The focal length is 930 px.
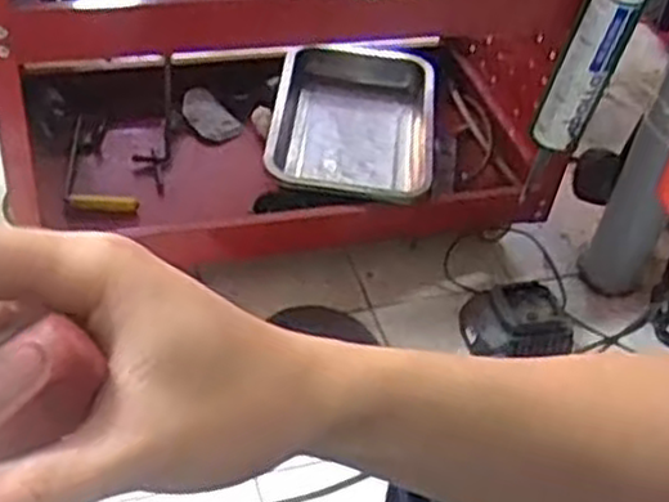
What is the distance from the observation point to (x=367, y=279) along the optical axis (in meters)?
1.161

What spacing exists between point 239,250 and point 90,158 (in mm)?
230

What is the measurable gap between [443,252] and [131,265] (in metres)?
0.956

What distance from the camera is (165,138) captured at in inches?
47.13

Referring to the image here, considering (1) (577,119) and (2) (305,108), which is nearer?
(1) (577,119)

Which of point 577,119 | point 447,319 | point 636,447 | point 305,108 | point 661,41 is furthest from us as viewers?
point 661,41

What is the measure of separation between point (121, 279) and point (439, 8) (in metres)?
0.732

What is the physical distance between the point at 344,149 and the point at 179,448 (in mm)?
971

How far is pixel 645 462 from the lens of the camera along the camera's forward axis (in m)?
0.355

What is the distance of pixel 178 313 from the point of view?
0.262 meters

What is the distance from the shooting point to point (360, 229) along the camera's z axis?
1.119 metres

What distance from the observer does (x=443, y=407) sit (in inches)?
12.35

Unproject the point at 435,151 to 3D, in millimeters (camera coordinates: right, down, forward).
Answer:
(133, -132, 1226)

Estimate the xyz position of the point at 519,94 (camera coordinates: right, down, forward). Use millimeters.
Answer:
(246, -209, 1242)

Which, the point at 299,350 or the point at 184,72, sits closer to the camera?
the point at 299,350

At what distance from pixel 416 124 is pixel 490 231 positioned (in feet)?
0.615

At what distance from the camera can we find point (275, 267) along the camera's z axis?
3.706ft

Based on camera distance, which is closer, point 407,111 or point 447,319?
point 447,319

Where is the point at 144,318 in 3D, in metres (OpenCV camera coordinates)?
(-0.053, 0.019, 0.258)

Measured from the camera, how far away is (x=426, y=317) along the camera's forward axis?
1.131m

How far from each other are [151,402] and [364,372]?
0.075m

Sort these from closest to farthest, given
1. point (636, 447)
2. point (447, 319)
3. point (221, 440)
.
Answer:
point (221, 440)
point (636, 447)
point (447, 319)

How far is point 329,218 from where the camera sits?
1090mm
